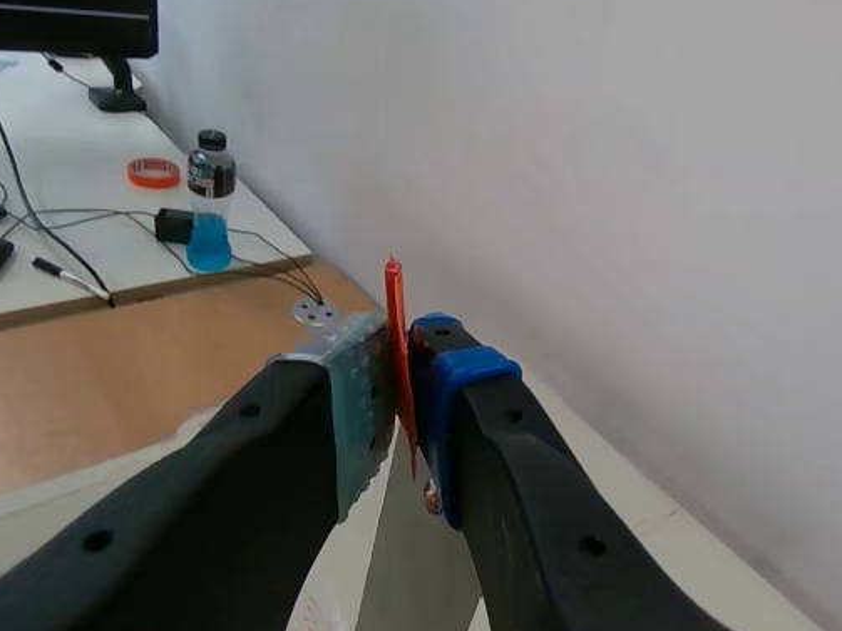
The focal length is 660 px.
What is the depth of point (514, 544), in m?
0.07
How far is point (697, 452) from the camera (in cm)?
72.8
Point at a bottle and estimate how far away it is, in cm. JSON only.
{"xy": [211, 166], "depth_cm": 96.0}
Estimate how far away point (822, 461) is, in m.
0.63
